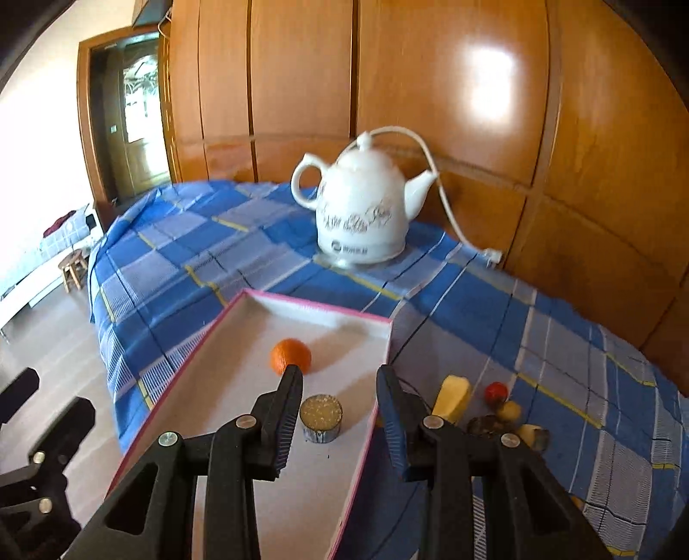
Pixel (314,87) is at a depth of 46.5 cm.
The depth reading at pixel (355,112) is 45.8 cm.
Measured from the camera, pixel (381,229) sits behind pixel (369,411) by 13.1 cm.
